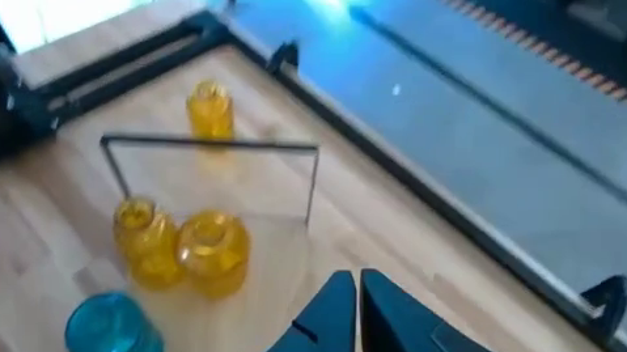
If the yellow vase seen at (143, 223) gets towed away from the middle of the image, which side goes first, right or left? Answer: left
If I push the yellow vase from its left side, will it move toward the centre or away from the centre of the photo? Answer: toward the centre
